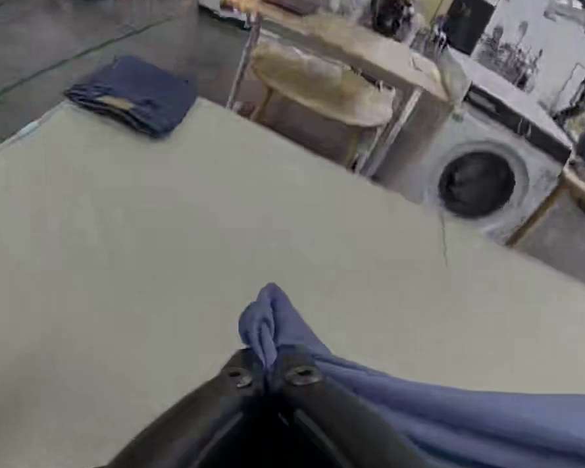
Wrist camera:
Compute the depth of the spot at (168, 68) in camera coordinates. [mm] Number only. 2171
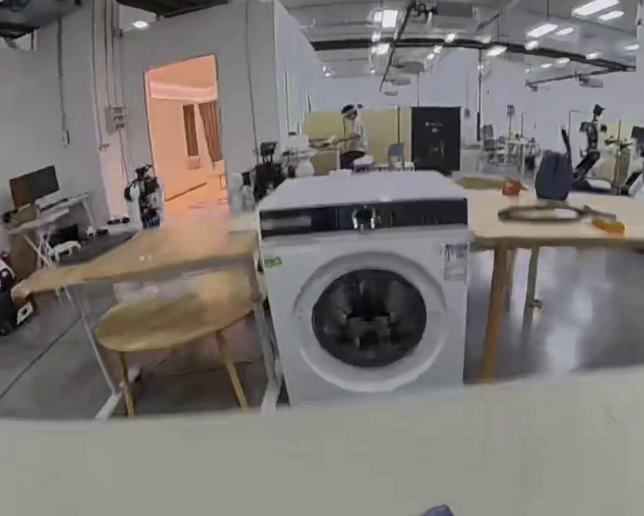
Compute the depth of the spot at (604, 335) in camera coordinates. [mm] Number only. 1955
